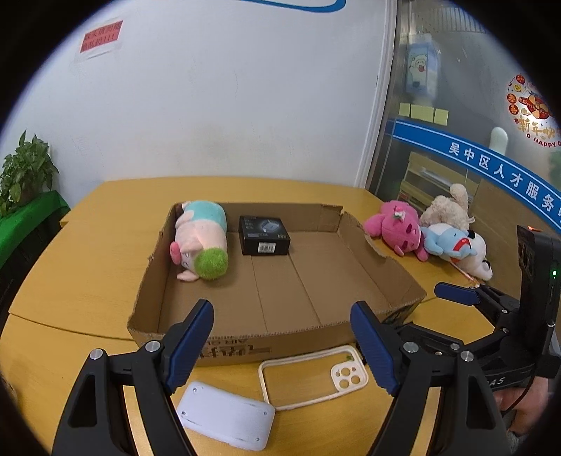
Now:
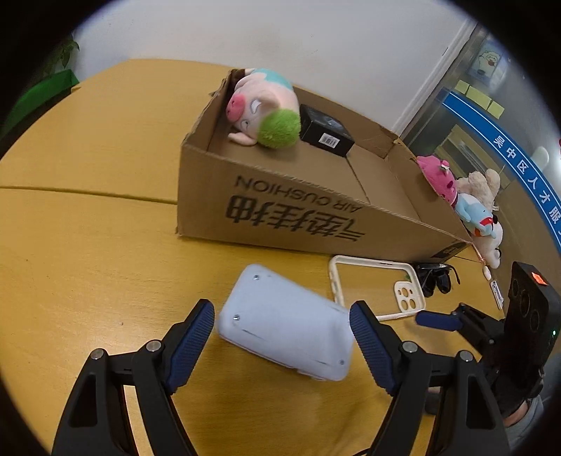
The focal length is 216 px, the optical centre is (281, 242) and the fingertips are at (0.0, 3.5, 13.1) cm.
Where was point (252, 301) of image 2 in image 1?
[193, 405]
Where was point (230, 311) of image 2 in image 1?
[180, 409]
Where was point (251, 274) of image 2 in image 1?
[192, 389]
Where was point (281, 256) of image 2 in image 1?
[220, 370]
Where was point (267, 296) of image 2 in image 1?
[203, 401]
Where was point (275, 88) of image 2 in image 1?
[198, 230]
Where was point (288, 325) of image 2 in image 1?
[215, 418]
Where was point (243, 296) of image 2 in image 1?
[186, 403]
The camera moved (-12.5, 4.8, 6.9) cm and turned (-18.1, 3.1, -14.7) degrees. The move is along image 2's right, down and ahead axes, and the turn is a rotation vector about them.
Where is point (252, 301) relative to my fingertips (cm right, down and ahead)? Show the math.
Match in image 1: (193, 405)
Lens distortion: too large to triangulate
Depth by eye: about 14.3 cm
Right of the camera: about -2.0 cm
Down from the camera: about 4.1 cm
From the fingertips = (right, down, depth) - fingertips = (-2.0, 4.1, 14.3) - (0.0, 3.5, 13.1) = (-2.0, 0.6, 1.2) cm
Would the fingertips close on that exact spot? maybe
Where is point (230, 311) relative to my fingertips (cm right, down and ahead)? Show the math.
Match in image 1: (180, 409)
Lens distortion: too large to triangulate
Depth by eye: about 13.4 cm
Right of the camera: about -3.3 cm
Down from the camera: about 4.6 cm
From the fingertips = (right, down, depth) - fingertips = (-3.3, 4.6, 13.4) - (0.0, 3.5, 13.1) = (-3.3, 1.1, 0.3) cm
Would the fingertips close on that exact spot? maybe
